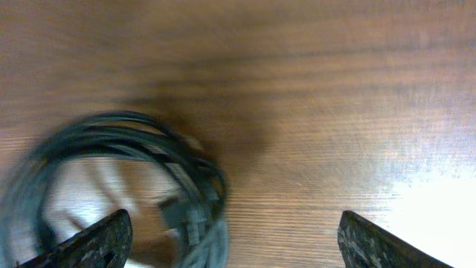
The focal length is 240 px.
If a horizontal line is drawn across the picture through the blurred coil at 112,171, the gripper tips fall below it.
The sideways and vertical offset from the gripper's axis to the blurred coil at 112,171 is 94 millimetres to the left and 32 millimetres down.
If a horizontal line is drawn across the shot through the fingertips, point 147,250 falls below it.
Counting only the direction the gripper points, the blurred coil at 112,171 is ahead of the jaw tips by 82 millimetres.
